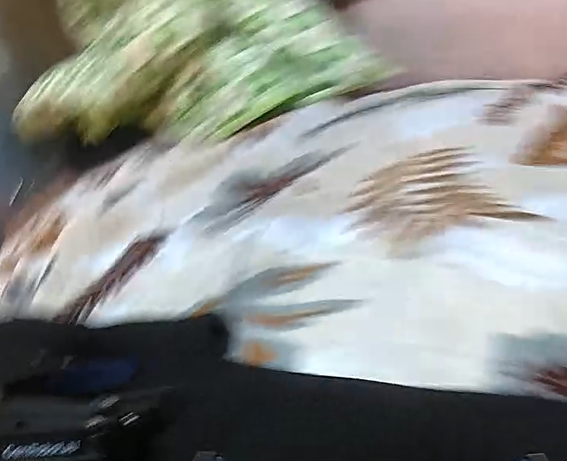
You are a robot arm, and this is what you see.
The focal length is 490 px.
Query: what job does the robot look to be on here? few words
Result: Handling cloth or bedding
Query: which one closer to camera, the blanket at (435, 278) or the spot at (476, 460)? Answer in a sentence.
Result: Weighing the blanket at (435, 278) against the spot at (476, 460) for camera distance, the nearer is the spot at (476, 460).
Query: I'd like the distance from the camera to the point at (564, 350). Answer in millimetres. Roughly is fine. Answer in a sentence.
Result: The camera is separated from the point at (564, 350) by 207 mm.
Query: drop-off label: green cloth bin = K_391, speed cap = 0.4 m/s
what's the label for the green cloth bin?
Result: The green cloth bin's label is K_391.
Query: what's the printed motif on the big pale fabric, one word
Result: Leaves
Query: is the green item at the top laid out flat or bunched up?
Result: It looks bunched up.
